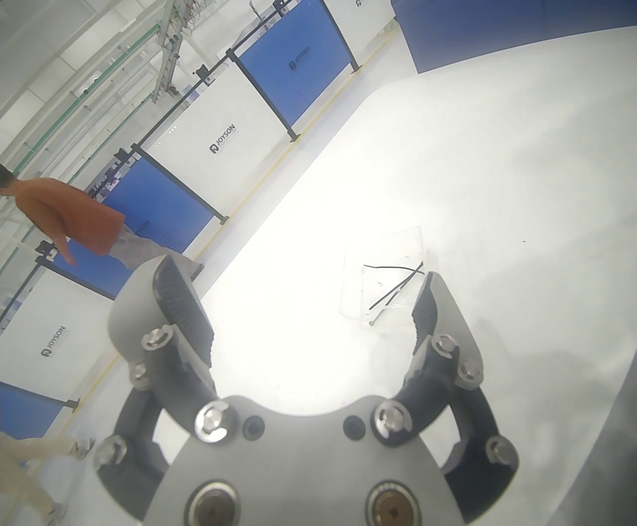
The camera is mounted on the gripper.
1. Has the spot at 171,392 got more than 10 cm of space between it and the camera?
No.
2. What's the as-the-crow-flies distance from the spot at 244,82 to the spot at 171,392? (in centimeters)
346.2 cm.
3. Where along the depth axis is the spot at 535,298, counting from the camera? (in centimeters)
19.4 cm.
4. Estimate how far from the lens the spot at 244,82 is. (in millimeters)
2697 mm.
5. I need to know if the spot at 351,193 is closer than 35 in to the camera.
Yes.
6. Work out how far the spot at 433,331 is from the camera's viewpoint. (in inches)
3.5 in.
